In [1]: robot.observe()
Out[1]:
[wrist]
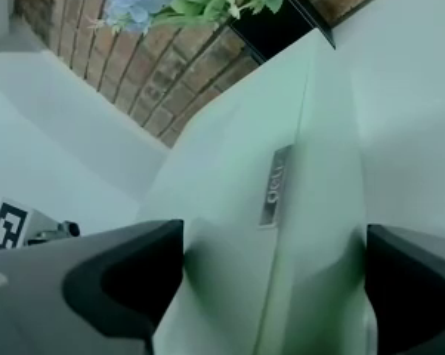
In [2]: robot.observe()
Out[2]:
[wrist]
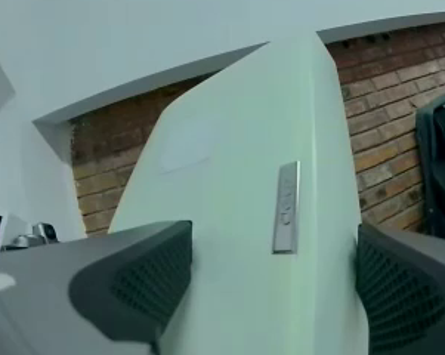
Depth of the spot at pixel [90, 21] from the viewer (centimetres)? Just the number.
57.6
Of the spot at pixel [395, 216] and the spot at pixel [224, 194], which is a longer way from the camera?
spot at pixel [395, 216]
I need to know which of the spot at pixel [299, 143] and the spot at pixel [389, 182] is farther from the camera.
spot at pixel [389, 182]
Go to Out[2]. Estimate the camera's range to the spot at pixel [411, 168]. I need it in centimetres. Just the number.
58.3
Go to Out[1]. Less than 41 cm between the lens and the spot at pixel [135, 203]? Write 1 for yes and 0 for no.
0
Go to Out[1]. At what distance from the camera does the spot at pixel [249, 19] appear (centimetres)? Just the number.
22.3
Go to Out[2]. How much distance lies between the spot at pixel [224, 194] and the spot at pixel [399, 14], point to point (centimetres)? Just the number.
82.3
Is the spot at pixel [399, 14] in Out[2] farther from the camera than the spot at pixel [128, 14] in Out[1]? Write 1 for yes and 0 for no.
1
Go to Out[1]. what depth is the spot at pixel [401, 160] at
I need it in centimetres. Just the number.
11.1
